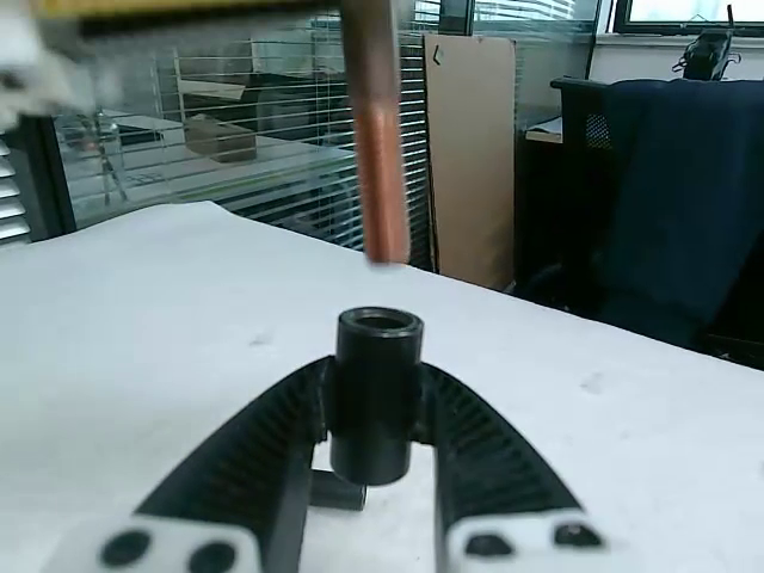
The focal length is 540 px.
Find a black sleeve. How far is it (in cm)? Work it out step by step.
Location: (379, 359)
Opposite edges: (362, 483), (386, 308)
Apparent span = sqrt((386 - 362)^2 + (483 - 308)^2) = 177 px
Actual span ≈ 4.1 cm
Distance from the camera = focal length * actual span / apparent span = 540 * 4.1 / 177 = 12.5 cm
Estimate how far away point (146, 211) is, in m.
0.721
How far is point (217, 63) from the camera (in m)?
0.874
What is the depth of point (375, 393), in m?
0.120
